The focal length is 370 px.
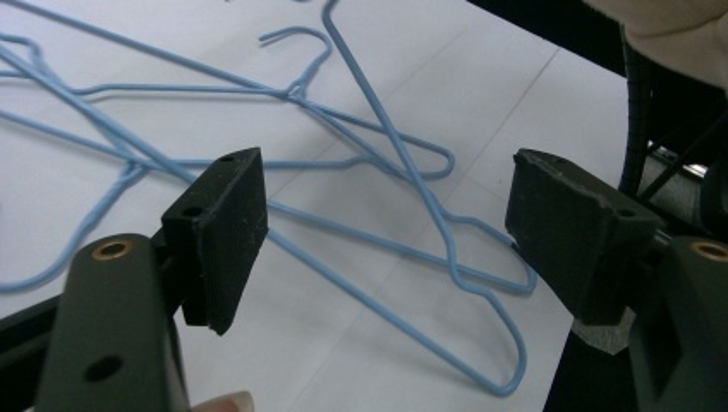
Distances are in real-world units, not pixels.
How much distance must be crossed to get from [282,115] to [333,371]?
186 millimetres

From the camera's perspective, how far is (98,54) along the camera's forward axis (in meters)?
0.287

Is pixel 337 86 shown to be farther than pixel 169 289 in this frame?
Yes

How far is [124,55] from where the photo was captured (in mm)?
291

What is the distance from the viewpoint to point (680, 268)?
0.065 metres

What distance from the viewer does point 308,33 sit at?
1.146 feet

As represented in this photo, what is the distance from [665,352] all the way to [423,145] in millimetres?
238

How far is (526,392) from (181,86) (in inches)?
12.04

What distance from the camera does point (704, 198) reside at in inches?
11.04

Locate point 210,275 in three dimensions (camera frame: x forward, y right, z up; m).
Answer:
(0.078, -0.032, -0.015)

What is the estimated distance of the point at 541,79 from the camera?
0.371 m

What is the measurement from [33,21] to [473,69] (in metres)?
0.375

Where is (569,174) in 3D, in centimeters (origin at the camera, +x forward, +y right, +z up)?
(9.0, 5.1, 0.8)

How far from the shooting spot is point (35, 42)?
0.282m

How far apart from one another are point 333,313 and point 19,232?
0.177 metres

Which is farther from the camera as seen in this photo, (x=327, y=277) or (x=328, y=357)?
(x=327, y=277)

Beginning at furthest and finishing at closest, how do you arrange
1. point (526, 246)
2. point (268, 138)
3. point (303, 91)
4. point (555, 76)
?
point (555, 76)
point (303, 91)
point (268, 138)
point (526, 246)

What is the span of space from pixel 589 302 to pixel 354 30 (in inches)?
13.78

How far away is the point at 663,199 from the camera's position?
49.63 inches

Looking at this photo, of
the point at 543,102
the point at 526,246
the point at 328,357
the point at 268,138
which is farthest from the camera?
the point at 543,102

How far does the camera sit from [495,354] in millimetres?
210

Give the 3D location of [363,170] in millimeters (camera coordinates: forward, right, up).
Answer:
(268, 1, 25)

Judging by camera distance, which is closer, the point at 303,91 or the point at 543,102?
the point at 303,91
